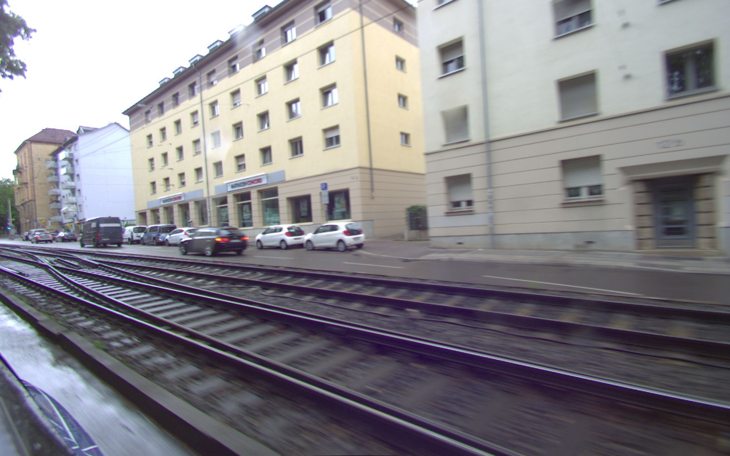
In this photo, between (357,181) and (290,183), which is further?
(290,183)

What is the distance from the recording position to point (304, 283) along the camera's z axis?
971 cm

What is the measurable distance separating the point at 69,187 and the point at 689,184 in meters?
85.1

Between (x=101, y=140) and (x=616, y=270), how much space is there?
3230 inches

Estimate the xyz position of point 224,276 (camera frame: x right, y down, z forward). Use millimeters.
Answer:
(-3618, 1310, 10218)

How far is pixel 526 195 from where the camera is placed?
14895mm

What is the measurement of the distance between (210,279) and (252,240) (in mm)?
8368

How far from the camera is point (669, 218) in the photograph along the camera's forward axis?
41.7 feet

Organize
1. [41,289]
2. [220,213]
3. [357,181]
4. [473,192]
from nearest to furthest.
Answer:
[41,289]
[473,192]
[357,181]
[220,213]

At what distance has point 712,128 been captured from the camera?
11.4 meters

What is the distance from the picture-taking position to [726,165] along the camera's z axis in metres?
11.3

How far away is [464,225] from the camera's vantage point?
54.5 ft

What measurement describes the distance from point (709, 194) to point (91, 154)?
8266cm

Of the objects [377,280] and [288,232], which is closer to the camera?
[377,280]

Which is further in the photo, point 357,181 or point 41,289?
point 357,181

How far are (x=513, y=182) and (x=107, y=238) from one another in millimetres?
31652

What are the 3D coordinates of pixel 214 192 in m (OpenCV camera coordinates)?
(-13.78, -3.16, 36.10)

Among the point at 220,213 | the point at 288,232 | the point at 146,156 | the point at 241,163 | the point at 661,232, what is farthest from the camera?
the point at 146,156

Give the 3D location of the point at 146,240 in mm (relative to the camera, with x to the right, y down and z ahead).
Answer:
(-19286, 1189, 34457)

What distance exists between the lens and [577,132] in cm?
1365

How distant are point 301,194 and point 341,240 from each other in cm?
940

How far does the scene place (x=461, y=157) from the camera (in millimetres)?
16599

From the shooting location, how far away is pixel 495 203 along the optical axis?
618 inches
